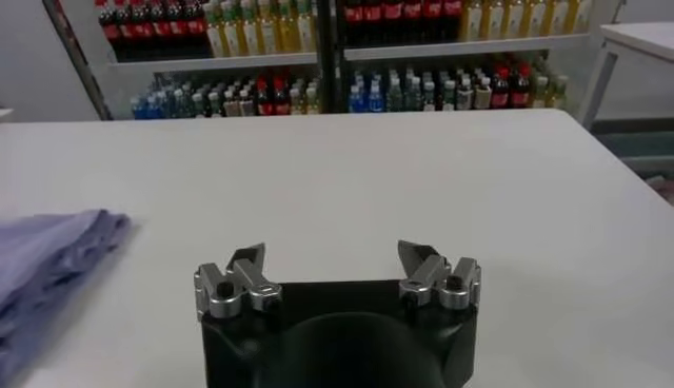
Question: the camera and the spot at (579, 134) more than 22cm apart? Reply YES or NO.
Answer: YES

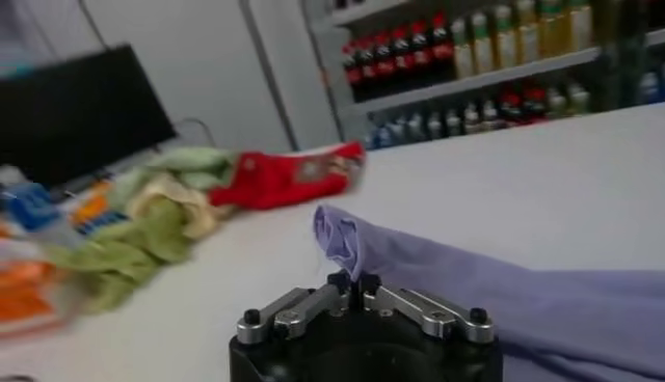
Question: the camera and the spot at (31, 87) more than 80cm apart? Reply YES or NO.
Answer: YES

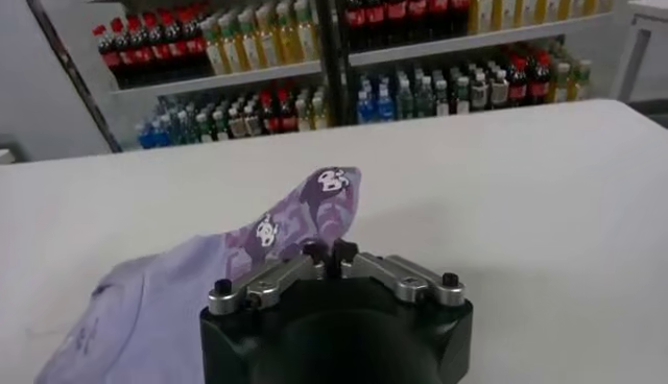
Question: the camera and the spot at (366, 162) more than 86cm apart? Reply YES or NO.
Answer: NO

